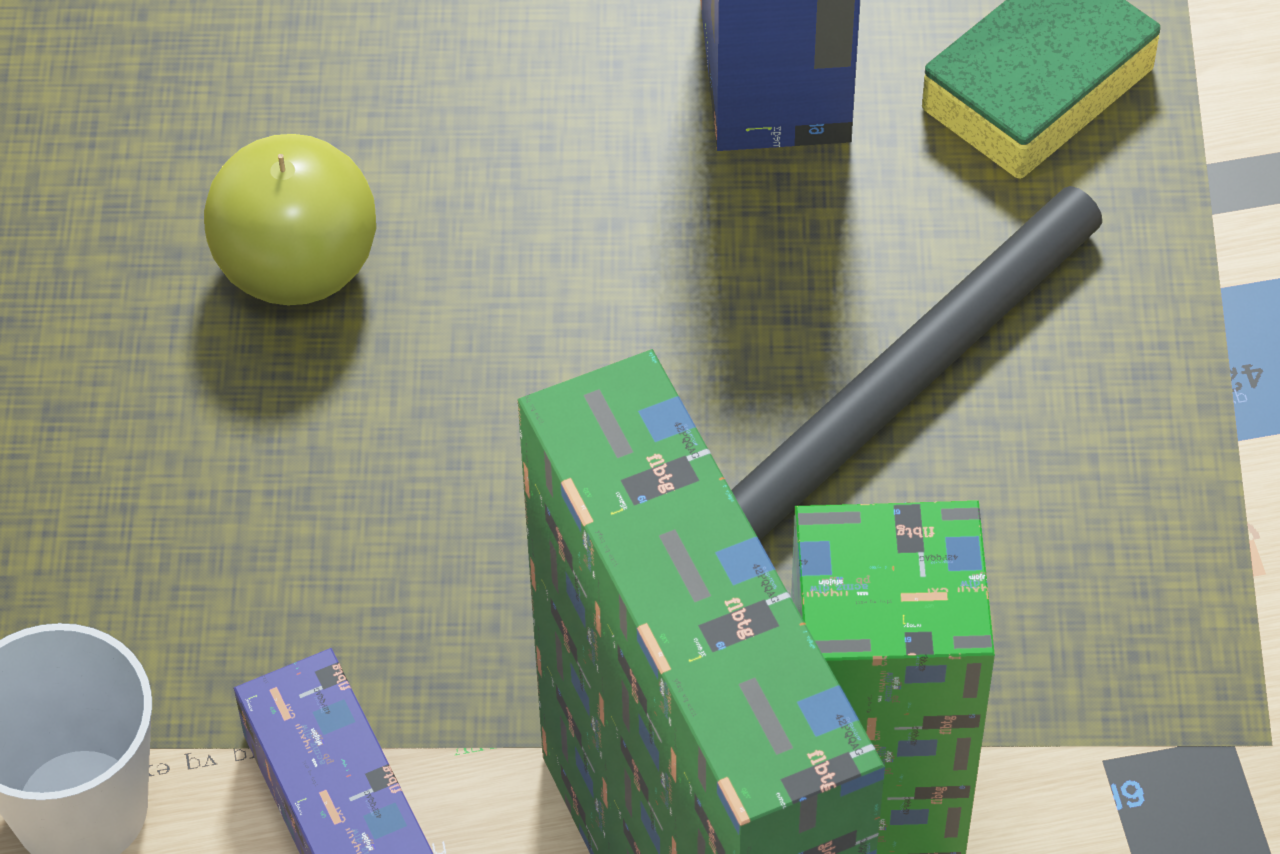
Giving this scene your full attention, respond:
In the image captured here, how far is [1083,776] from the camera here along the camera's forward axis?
4.806 ft

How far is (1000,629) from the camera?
1.506 m

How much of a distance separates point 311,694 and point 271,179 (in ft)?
0.829

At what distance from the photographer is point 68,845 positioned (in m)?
1.420

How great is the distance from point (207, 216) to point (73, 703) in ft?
0.819

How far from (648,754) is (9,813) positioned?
0.296 m

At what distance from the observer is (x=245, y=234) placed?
5.108ft

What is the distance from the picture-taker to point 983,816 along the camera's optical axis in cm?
145.5

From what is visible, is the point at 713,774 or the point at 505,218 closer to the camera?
the point at 713,774

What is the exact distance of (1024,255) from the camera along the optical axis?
1.589 metres

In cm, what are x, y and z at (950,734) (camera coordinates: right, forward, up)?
(11.7, 130.6, -11.6)

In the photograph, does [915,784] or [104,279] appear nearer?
[915,784]

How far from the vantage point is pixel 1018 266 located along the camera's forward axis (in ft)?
5.205

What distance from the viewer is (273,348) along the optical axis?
1595 mm

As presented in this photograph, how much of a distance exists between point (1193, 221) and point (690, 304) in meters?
0.242

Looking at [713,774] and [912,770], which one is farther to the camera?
[912,770]

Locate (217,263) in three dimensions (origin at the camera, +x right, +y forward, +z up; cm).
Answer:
(-19.3, 158.3, 7.5)

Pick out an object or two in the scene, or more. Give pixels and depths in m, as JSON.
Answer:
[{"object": "sponge", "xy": [1038, 74], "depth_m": 1.641}]
